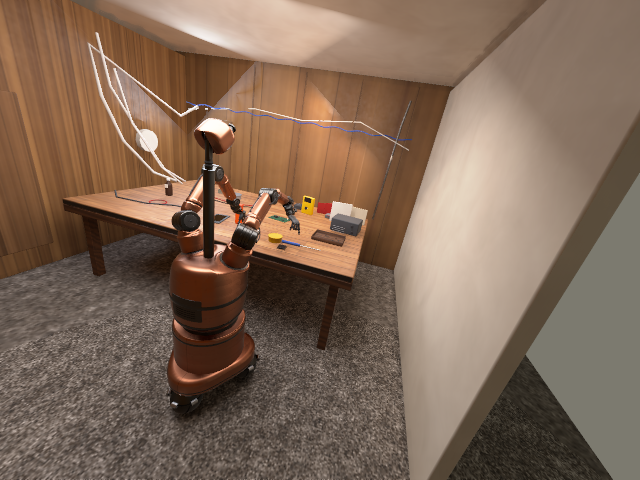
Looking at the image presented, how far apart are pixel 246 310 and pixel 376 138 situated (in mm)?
2508

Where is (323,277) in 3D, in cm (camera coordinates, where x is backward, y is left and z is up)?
(-169.8, -2.4, -25.8)

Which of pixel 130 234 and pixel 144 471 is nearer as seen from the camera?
pixel 144 471

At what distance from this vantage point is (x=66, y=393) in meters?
1.392

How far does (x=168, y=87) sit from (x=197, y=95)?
14.25 inches

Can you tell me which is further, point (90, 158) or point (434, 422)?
point (90, 158)

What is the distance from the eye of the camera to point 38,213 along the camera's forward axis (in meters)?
2.250

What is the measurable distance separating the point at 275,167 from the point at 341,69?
4.771ft

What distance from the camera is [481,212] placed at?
1229 millimetres

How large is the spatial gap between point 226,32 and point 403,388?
11.290ft

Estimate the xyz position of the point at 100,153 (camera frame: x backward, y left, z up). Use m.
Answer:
(-2.626, 2.340, 0.922)

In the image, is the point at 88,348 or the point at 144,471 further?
the point at 88,348

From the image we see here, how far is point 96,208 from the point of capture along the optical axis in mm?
2004

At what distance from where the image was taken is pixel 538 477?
4.589 ft

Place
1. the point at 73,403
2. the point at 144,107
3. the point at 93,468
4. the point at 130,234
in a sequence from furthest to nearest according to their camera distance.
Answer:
the point at 130,234
the point at 144,107
the point at 73,403
the point at 93,468

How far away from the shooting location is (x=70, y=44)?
2.185 meters

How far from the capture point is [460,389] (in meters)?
1.015

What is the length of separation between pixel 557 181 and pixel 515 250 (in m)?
0.252

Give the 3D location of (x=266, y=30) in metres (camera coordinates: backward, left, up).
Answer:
(-2.139, 0.465, 1.819)

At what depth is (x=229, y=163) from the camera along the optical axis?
365.1cm

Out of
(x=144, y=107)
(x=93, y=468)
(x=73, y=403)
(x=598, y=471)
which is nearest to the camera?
(x=93, y=468)

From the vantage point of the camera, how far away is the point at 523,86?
112.4 centimetres

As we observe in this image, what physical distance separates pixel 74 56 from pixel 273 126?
76.68 inches
